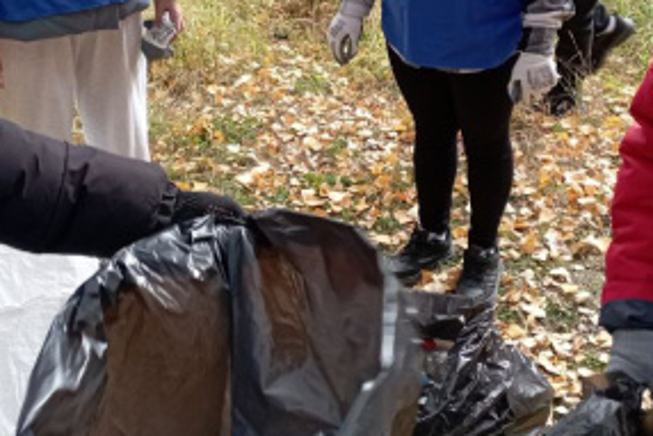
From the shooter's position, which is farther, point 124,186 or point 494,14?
point 494,14

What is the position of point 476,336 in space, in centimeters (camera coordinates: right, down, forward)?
(35, 27, 244)

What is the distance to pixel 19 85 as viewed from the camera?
3.35m

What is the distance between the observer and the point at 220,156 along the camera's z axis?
4776mm

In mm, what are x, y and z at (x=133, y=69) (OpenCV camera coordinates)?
(-672, -516, 3516)

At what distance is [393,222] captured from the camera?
170 inches

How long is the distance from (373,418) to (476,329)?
1223mm

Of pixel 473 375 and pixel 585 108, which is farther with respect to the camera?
pixel 585 108

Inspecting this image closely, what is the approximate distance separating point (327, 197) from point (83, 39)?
1.47 m

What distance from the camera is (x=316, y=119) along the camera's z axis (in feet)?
16.7

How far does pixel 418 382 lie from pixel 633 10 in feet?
16.9

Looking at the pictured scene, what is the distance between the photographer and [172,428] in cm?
183

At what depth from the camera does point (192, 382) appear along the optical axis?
184cm

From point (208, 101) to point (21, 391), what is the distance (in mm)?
3176

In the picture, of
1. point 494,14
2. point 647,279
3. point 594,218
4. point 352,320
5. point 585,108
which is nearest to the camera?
point 352,320

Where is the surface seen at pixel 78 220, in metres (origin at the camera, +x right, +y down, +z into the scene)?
(-0.44, 0.00, 1.81)

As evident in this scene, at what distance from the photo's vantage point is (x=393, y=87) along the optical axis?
211 inches

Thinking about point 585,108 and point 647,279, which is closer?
point 647,279

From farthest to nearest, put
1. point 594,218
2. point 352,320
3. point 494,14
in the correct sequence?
point 594,218, point 494,14, point 352,320

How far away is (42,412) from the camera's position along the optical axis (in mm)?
1617

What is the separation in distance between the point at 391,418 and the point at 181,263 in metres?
0.62

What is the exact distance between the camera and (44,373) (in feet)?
5.38

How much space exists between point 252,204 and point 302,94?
1.07 metres
